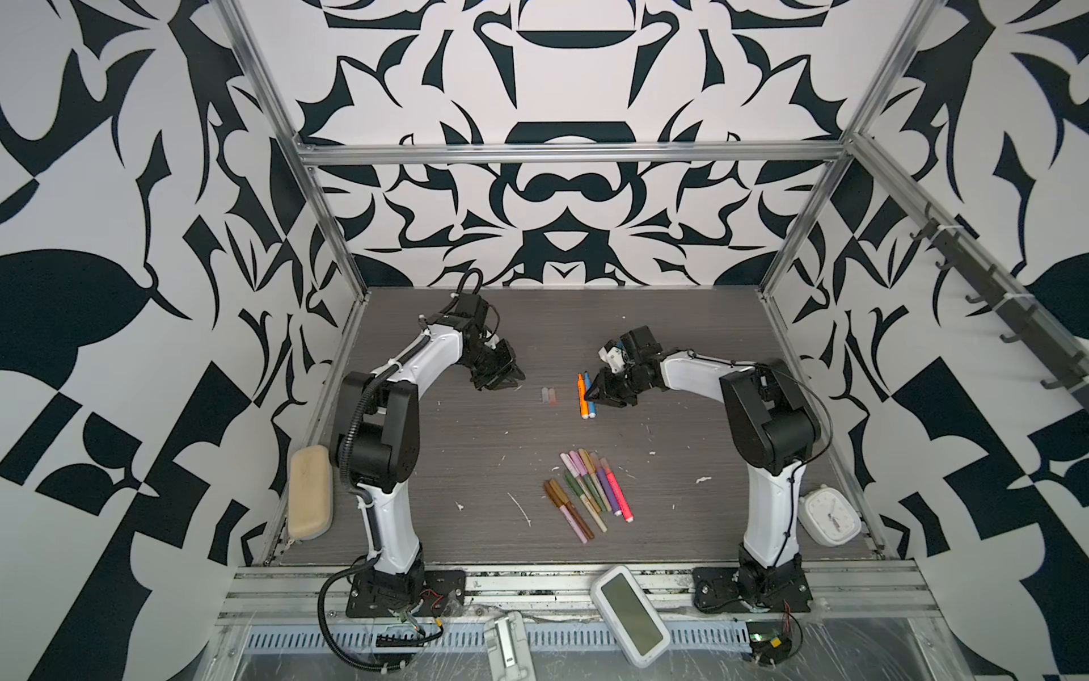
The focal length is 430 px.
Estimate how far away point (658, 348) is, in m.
0.846
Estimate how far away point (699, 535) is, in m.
0.817
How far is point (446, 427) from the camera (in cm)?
96.9
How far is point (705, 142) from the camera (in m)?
0.954
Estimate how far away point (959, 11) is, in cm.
70.4
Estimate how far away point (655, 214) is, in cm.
110.0
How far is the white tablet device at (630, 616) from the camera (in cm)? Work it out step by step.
Real span ≈ 8.0 cm
Edge pixels: (609, 630), (650, 601)
Apparent span = √((650 - 609)² + (630 - 601)²) = 50 px
Distance from the camera = focal length · real span / apparent span = 430 · 8.0 / 50 = 68.8 cm
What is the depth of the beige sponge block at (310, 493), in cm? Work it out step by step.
Real span ≈ 18.2 cm
Edge pixels: (310, 445), (310, 541)
Apparent span = 541 - 445 = 96 px
Distance from the camera = focal length · real span / apparent span = 430 · 18.2 / 96 = 81.5 cm
